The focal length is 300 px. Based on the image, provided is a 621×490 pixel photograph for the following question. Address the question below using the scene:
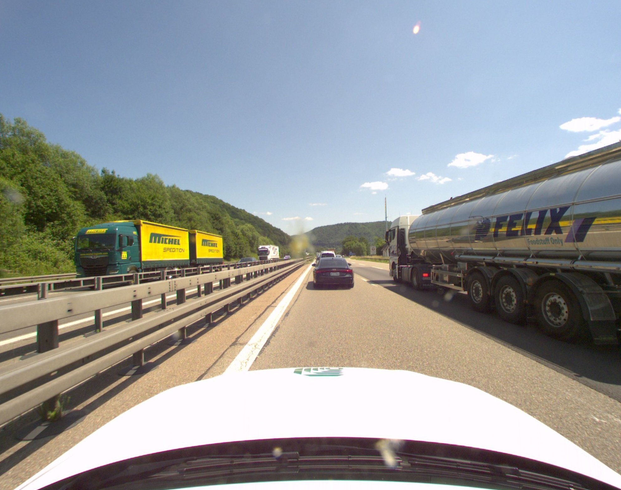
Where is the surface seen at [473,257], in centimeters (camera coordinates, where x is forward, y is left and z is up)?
(836, -452, -35)

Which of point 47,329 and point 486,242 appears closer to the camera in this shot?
point 47,329

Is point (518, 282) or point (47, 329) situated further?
point (518, 282)

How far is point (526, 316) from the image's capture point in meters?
5.97

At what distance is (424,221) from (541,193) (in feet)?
21.5

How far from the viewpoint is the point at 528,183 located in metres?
6.95

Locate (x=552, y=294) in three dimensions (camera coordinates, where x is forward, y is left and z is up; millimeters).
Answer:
(5459, -4394, -888)

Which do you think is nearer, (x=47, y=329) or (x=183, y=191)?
(x=47, y=329)

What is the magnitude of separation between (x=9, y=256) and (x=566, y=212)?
35.3 metres

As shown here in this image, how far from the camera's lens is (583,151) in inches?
227

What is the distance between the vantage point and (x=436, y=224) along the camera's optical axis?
11061mm

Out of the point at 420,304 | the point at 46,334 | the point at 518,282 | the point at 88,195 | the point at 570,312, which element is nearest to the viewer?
the point at 46,334

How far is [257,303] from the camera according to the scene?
9.76 metres

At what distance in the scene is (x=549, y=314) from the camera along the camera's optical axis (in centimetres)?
547

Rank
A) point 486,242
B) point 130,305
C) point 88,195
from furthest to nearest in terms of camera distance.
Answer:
point 88,195, point 486,242, point 130,305

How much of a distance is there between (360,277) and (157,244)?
13.9 metres

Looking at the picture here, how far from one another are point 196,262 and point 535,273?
2734 centimetres

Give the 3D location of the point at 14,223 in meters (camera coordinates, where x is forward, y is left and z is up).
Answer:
(22.54, 21.55, 1.53)

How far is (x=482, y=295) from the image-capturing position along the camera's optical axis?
25.3 feet

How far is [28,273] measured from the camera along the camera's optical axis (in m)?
25.1

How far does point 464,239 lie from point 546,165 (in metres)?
2.87

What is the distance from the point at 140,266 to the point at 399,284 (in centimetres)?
1517

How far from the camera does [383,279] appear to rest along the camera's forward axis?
1804 centimetres
